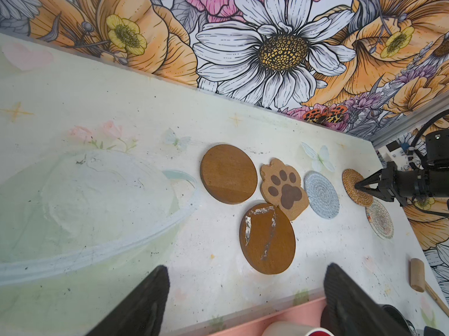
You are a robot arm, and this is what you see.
Question: Which way should the end effector shift to line up with the grey-blue woven round, left or right?
A) left B) right
Answer: B

Question: How far must the fingertips go to be at the paw-print coaster at pixel (282, 192)?
A) 132.6 cm B) 64.8 cm C) 31.7 cm
Answer: C

Question: Should you shift left or right to be lined up with the scuffed brown disc at pixel (267, 238)?
A) left B) right
Answer: B

Question: How far away is the plain brown wooden disc at pixel (227, 169) from the hand's fingertips?
A) 26.6 cm B) 47.2 cm
Answer: A

